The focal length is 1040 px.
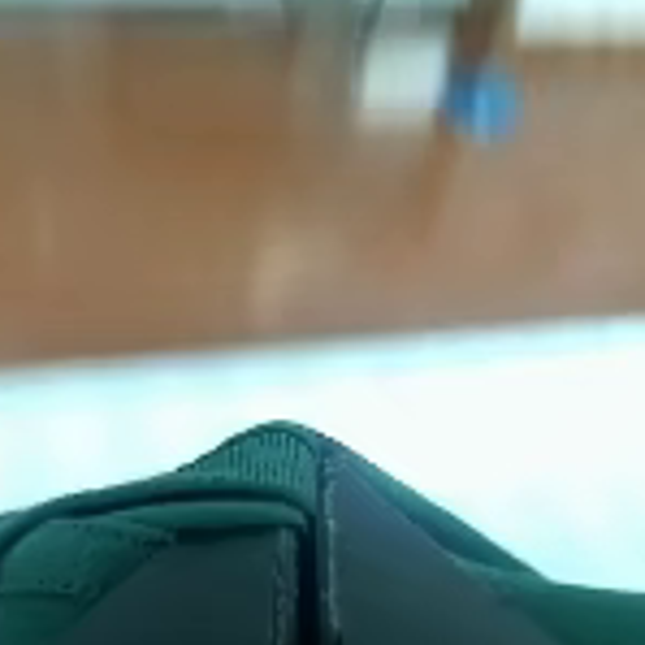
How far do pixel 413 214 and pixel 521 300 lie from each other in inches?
6.01

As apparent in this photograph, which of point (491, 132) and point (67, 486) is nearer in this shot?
point (67, 486)

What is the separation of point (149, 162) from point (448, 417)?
0.422 meters

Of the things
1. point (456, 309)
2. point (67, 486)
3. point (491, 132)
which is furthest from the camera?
point (491, 132)

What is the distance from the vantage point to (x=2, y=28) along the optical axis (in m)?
1.219

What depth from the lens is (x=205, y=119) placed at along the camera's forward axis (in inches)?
44.95

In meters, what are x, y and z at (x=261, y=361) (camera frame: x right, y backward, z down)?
(-0.052, -0.888, 0.033)

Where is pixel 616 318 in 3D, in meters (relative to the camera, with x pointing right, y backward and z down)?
(0.281, -0.994, -0.004)

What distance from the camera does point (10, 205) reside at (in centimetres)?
98.7

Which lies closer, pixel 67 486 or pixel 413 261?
pixel 67 486

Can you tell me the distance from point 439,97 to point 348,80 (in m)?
0.110

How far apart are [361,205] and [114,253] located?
26.2 centimetres

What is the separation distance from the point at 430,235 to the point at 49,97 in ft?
1.446

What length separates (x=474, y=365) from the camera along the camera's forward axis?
3.024 ft

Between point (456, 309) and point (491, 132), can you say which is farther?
point (491, 132)

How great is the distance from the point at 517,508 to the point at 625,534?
8.5 cm

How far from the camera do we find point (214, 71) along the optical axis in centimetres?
121.8

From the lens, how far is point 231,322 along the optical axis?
3.008 feet

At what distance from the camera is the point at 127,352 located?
0.873 metres

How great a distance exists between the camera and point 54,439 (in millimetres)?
794

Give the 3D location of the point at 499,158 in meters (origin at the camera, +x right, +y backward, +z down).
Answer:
(0.199, -1.170, -0.185)

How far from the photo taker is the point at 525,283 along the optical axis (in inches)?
39.91

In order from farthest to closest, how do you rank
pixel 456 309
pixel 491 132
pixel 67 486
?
pixel 491 132 > pixel 456 309 > pixel 67 486
